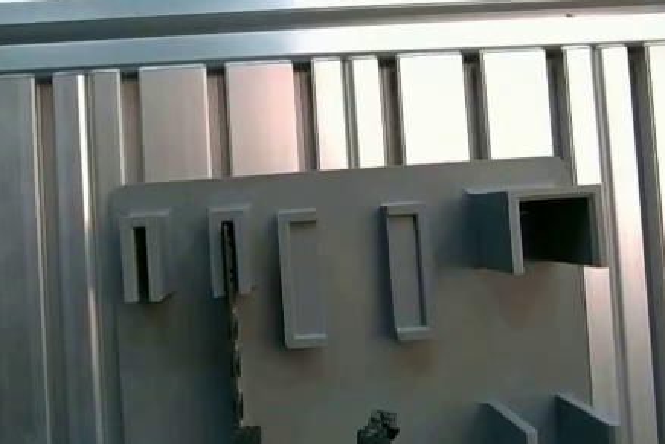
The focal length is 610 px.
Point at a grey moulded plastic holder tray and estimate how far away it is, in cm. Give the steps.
Pixel: (380, 302)
Edge pixels: (122, 372), (586, 341)
Span in pixels = √((586 - 122)² + (372 - 341)²) = 465 px
Physical span ≈ 20.8 cm
Depth = focal length × physical span / span in pixels = 610 × 20.8 / 465 = 27.3 cm
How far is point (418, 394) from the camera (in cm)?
26.7
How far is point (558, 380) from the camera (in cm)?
26.9
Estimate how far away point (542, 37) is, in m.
0.281
